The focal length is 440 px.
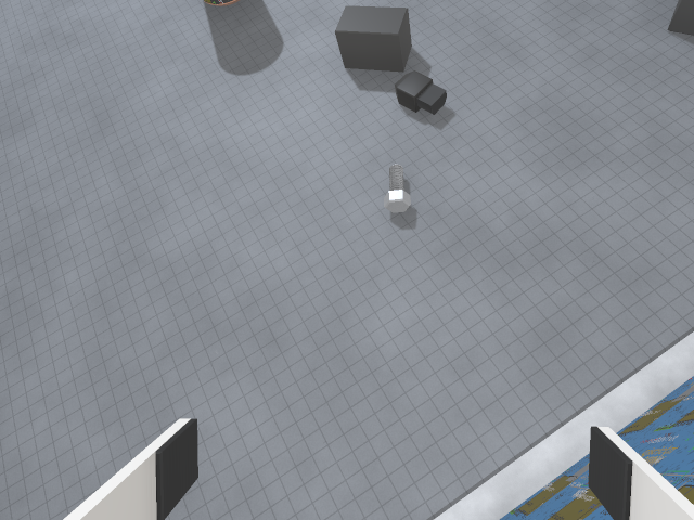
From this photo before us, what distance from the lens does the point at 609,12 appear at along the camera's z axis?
0.33 meters

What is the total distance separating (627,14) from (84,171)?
45.5 cm

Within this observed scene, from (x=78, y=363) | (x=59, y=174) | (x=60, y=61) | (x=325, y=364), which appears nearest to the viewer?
(x=325, y=364)

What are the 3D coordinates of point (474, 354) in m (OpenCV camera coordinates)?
(0.073, 0.055, 0.243)

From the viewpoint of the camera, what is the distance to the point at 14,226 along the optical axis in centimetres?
36.6

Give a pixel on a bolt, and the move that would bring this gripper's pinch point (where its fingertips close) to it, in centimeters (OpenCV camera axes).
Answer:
(396,192), offset (2.0, -9.7, 16.6)

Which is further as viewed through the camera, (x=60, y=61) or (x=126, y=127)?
(x=60, y=61)

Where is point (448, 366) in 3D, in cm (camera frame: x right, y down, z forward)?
(5.8, 6.1, 24.4)

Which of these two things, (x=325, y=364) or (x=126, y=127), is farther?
(x=126, y=127)

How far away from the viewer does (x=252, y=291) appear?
0.29 meters

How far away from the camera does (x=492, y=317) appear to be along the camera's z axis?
0.25 metres

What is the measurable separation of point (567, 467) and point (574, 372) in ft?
2.03

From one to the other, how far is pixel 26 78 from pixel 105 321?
295mm

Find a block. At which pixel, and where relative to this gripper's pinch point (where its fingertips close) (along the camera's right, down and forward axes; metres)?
(374, 38), offset (0.009, -0.220, 0.211)

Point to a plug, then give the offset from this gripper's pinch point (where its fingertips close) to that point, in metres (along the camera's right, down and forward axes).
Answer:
[420, 93], offset (0.042, -0.175, 0.199)

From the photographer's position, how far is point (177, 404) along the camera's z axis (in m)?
0.27

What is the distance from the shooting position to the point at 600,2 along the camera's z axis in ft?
1.11

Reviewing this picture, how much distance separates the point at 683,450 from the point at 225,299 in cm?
44.1

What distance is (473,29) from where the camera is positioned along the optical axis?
1.163 ft

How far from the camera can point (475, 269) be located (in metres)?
0.27
